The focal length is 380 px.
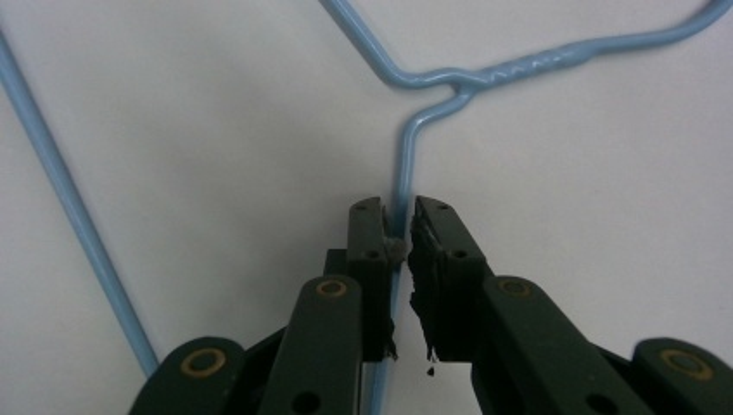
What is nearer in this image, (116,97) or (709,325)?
(116,97)

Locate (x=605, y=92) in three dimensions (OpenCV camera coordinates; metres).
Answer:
(0.068, -0.032, 0.105)

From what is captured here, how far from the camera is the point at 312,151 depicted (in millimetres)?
107

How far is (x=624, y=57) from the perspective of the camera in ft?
0.338

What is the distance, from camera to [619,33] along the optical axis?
10.2 centimetres

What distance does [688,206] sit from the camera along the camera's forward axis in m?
0.113

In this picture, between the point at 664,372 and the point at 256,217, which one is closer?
the point at 664,372

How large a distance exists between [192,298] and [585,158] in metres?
0.126

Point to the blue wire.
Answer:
(401, 173)

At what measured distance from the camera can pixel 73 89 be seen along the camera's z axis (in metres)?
0.101

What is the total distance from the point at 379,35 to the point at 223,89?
4.5 centimetres

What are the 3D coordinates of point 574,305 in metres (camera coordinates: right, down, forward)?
(0.067, 0.032, 0.120)

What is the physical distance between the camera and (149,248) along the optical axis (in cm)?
11.2

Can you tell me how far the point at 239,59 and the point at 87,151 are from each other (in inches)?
2.00

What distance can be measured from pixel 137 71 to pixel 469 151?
9.4cm

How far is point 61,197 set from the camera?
108 mm

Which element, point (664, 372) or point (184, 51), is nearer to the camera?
point (664, 372)

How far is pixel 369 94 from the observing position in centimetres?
10.4
